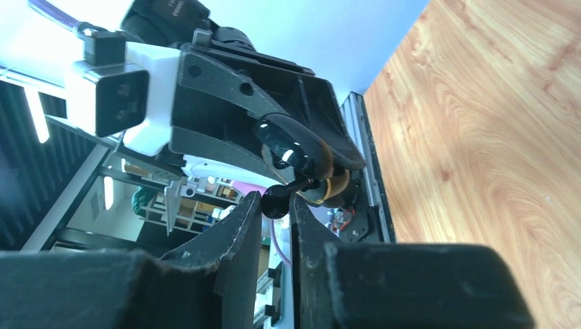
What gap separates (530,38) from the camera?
327 millimetres

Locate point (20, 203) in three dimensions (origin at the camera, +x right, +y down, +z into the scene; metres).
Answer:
(-2.860, 0.433, 3.121)

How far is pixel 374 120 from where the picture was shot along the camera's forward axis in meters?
0.615

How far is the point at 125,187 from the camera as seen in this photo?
4.202 metres

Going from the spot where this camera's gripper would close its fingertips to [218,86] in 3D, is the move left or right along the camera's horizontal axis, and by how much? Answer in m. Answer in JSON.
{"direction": "left", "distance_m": 0.036}

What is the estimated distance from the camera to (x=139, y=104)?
19.8cm

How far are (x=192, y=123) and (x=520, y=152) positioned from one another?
12.65 inches

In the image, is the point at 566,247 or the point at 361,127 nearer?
the point at 566,247

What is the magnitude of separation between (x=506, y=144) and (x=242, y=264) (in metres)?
0.351

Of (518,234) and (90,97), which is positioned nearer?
(90,97)

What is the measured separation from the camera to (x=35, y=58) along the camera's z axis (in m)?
0.737

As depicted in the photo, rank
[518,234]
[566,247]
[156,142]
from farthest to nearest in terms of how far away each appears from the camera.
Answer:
[156,142] > [518,234] > [566,247]

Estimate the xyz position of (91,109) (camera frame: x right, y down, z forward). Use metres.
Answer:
(-0.114, -0.031, 0.170)

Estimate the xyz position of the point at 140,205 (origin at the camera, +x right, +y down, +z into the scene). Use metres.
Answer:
(-2.091, 0.601, 4.149)

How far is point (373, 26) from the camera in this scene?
25.31 inches

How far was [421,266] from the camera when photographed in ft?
0.107

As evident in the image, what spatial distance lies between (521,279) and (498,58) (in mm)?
259

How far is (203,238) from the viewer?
0.281 feet

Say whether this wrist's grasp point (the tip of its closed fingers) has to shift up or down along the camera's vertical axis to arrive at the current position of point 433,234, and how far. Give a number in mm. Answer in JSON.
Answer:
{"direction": "down", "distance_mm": 74}

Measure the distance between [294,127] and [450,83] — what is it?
0.377 metres

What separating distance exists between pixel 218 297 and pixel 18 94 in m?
3.657

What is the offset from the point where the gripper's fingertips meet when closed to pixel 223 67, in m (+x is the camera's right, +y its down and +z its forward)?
(-0.032, -0.074, 0.024)

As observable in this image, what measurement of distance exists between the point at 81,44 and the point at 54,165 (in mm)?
4187

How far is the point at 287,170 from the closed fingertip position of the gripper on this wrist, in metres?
0.030

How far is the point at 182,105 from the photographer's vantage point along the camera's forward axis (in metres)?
0.197

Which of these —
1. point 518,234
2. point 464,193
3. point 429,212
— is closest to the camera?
point 518,234

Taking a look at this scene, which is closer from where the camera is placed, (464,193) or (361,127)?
(464,193)
